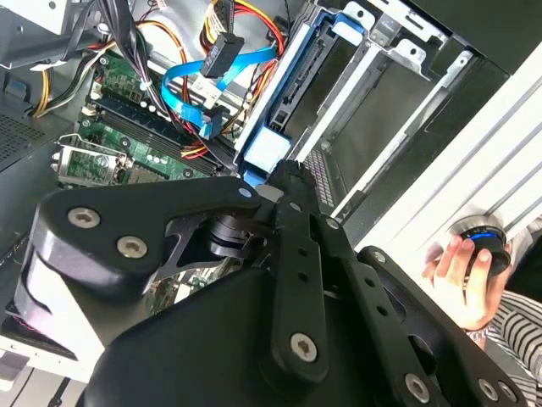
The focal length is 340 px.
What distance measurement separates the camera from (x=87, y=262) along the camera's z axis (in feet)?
0.209

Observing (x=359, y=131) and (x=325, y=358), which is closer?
(x=325, y=358)

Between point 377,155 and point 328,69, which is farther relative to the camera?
point 377,155

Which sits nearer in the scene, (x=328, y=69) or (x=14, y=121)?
(x=328, y=69)

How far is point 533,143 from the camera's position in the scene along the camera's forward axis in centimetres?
37.3

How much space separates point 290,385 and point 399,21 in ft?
0.568

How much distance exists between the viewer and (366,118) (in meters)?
0.314

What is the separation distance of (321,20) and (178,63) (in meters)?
0.193

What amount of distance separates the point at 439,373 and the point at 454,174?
36.1 centimetres

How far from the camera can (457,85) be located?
17.8 centimetres

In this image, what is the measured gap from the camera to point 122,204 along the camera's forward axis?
8.0 centimetres

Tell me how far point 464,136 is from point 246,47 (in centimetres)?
25.6

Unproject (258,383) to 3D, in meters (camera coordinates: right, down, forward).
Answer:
(-0.002, 0.033, 0.060)

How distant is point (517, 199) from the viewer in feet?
1.347

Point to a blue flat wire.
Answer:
[171,93]

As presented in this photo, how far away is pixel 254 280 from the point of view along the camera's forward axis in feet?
0.274

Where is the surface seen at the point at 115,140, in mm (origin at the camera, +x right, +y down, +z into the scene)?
(-169, -68, 367)

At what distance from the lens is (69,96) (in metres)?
0.337
